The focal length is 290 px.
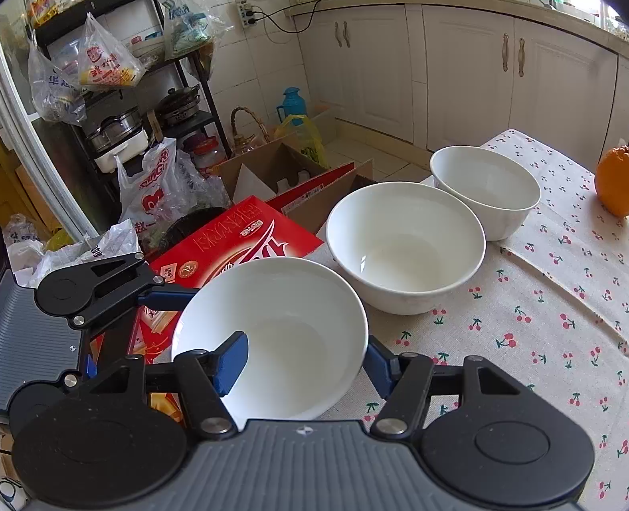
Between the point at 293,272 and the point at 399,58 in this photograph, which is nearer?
the point at 293,272

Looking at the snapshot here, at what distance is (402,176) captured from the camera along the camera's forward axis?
1321 millimetres

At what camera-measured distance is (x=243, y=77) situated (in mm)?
1396

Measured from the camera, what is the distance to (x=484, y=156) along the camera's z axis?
260 mm

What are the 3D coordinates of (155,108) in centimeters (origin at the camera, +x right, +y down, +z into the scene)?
(-72.3, -69.1, 110.9)

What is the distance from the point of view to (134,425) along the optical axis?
0.153ft

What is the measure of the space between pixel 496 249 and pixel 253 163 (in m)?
0.86

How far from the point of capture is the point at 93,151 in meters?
0.87

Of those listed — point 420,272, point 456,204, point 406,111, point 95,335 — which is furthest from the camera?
point 406,111

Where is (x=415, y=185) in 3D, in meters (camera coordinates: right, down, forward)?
(0.082, -0.058, 0.228)

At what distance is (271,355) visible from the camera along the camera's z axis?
0.17 metres

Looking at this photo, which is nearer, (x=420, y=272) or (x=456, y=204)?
(x=456, y=204)

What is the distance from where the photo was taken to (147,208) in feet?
3.17

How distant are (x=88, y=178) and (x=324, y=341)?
1305 millimetres

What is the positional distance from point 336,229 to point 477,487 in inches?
7.28

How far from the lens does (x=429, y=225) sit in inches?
8.82

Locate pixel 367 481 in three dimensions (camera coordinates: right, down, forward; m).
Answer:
(0.009, 0.037, 0.038)

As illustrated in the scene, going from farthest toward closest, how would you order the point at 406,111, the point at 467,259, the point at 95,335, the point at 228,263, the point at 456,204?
the point at 406,111 > the point at 228,263 > the point at 456,204 > the point at 467,259 > the point at 95,335

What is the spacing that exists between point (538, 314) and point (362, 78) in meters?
1.45

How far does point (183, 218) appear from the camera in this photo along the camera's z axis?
2.915 feet

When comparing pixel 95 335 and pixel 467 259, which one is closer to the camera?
pixel 95 335

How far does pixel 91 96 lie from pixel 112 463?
1.28 meters

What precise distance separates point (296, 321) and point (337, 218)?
0.268ft
